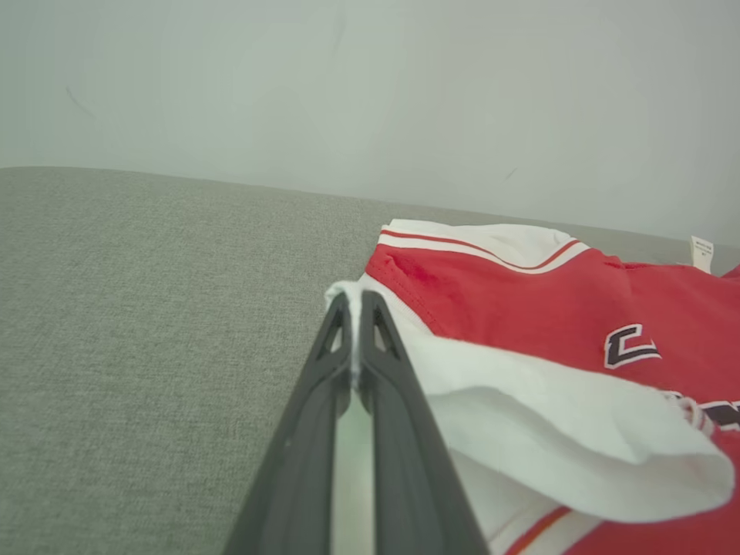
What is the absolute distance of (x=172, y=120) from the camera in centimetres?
43.1

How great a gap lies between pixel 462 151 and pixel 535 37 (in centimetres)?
14.0

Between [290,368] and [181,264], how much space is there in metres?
0.100

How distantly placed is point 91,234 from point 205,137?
0.262m

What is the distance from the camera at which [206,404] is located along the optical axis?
14.6 cm

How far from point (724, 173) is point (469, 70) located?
407mm

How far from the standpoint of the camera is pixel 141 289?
0.626ft

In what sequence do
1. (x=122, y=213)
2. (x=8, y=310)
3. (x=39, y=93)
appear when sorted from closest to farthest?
(x=8, y=310) < (x=122, y=213) < (x=39, y=93)

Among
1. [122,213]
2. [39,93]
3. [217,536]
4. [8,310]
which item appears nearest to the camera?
[217,536]

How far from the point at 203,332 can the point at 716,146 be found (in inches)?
26.55

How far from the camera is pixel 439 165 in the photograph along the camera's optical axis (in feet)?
1.643

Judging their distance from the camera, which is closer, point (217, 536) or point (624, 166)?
point (217, 536)

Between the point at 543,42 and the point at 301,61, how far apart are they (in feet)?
0.889

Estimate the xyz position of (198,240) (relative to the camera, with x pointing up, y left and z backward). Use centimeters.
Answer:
(2.4, 11.3, -24.0)

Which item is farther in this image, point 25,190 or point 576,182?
point 576,182

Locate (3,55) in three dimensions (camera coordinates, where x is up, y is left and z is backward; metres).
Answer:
(0.243, 0.395, -0.367)

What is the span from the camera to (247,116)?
44.0 centimetres

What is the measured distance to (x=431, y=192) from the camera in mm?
521

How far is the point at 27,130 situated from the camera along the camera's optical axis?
0.412 m

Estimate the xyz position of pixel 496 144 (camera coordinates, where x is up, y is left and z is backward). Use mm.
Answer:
(168, -159, -492)

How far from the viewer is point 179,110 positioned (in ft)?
1.396

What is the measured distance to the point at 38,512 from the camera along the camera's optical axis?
0.105 metres

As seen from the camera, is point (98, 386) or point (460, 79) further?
point (460, 79)
